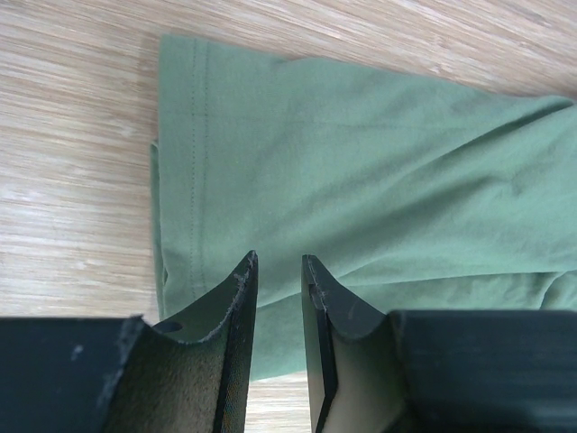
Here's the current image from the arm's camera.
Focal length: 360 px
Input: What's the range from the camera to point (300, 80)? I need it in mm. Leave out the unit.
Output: 186
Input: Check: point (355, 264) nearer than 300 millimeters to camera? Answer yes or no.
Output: yes
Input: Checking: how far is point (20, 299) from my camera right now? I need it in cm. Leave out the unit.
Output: 18.0
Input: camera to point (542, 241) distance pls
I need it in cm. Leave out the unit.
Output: 24.4
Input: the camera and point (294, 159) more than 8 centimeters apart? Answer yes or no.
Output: yes
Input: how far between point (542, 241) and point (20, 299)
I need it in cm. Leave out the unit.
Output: 32.2
